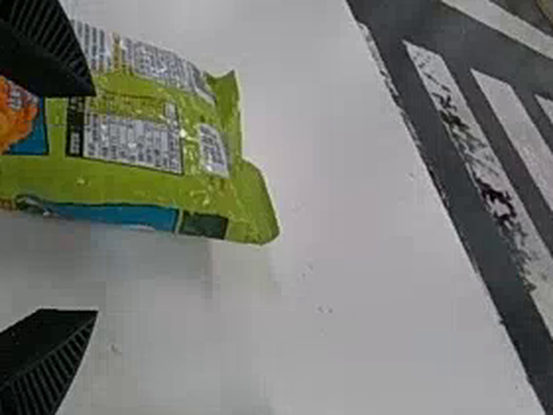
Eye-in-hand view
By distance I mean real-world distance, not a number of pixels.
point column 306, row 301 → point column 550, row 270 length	2.40 m
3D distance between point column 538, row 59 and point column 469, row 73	1.86 m
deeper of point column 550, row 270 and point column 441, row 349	point column 550, row 270
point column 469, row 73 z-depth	3.11 m
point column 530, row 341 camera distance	1.87 m
